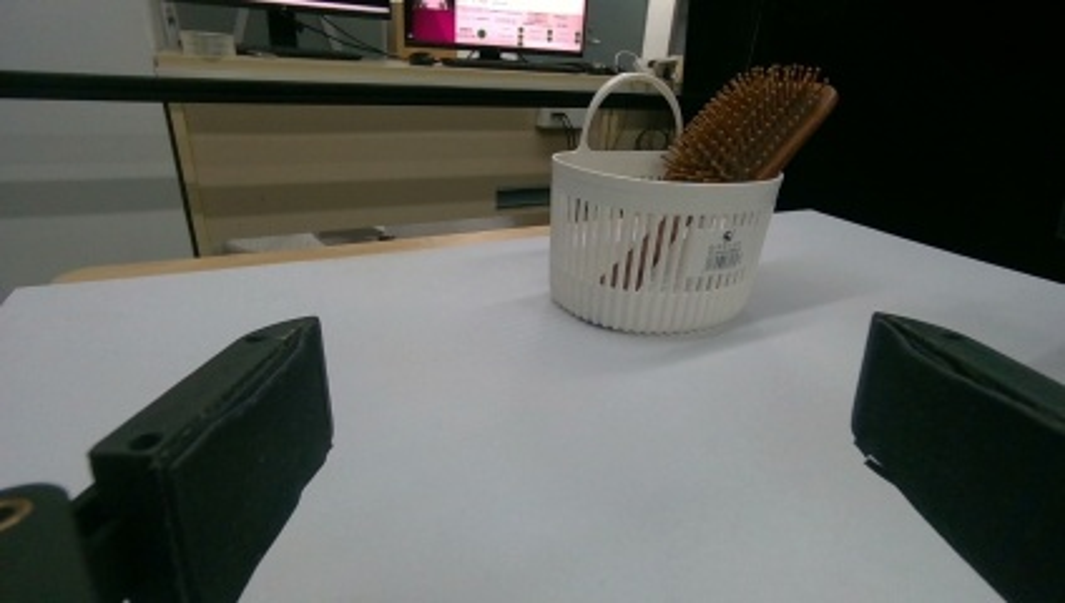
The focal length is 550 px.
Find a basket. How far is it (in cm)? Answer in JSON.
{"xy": [656, 239], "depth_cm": 32.6}
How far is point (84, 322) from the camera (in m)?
0.327
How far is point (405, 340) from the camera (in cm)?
33.3
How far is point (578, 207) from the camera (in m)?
0.342
